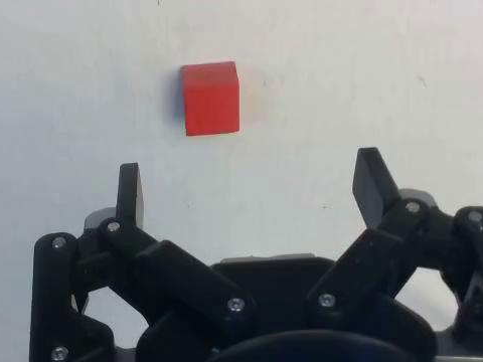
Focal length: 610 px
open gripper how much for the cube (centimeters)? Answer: 4.9 centimetres
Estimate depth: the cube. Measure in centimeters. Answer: 54.4 centimetres
